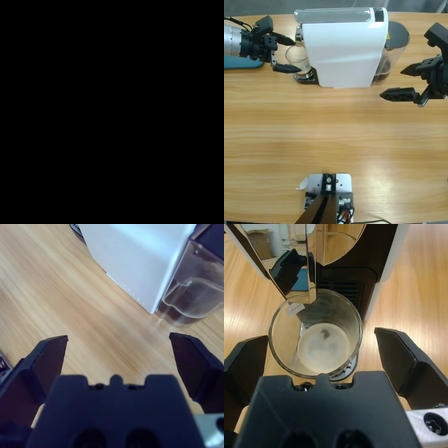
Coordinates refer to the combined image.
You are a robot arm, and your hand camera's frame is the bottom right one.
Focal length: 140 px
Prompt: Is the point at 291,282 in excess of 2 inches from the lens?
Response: yes

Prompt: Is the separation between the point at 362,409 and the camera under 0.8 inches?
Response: no

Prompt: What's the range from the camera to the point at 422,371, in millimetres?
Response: 79

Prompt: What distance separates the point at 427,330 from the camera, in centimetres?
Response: 20.8

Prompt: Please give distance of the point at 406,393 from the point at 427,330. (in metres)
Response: 0.152

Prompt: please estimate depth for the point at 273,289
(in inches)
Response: 9.9

